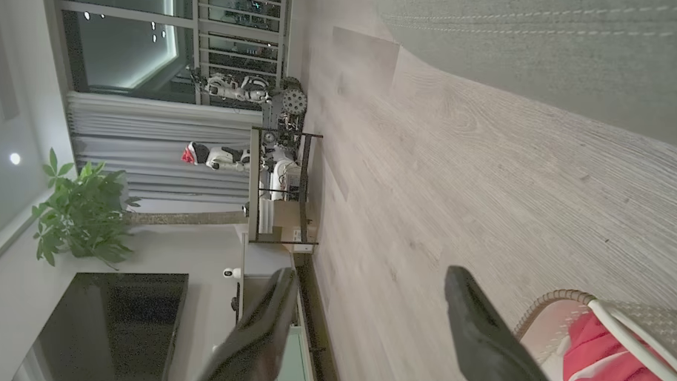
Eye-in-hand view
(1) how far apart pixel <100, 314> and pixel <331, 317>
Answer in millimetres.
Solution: approx. 1504 mm
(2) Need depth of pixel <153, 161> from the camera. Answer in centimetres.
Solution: approx. 381.4 cm
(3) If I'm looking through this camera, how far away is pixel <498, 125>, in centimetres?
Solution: approx. 72.1 cm
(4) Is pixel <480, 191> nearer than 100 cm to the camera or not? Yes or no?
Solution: yes
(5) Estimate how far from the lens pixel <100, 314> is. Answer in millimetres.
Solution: approx. 2424 mm
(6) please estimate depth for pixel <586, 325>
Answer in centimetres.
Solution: approx. 39.0 cm
